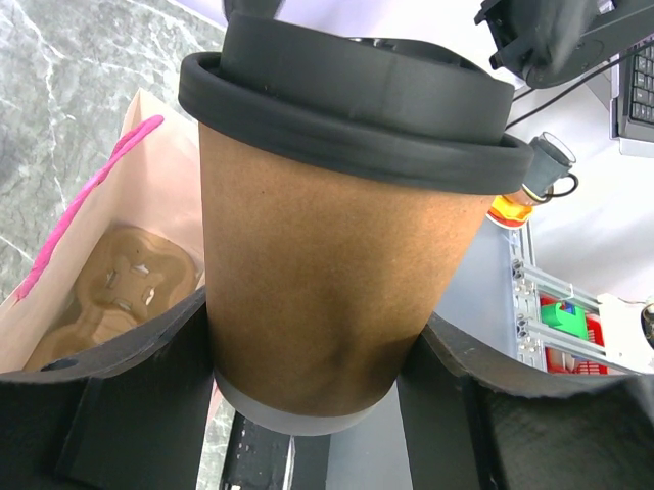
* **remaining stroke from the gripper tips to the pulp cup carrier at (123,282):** 166 mm
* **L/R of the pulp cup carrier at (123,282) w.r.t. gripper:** left
